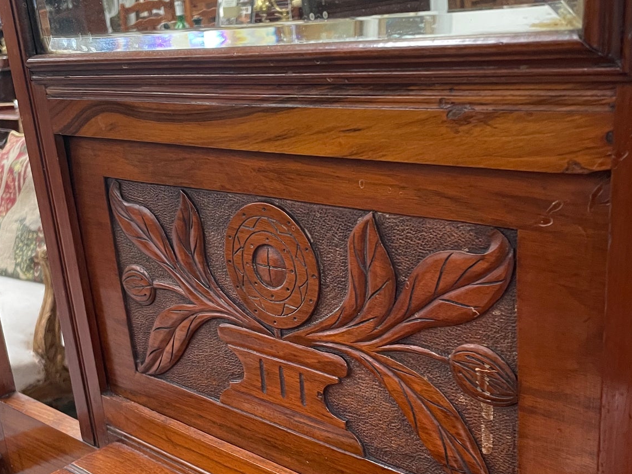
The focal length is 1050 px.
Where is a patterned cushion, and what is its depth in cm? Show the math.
Pixel: (13, 215)
Edge pixels: (11, 133), (16, 278)
Apparent size = sqrt((16 - 11)^2 + (278 - 133)^2) = 145 px
Real size ≈ 34.4 cm
Distance = focal length * real size / apparent size = 1050 * 34.4 / 145 = 249.1 cm
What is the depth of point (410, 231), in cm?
88.2
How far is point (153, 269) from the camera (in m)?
1.156
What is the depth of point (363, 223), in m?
0.909
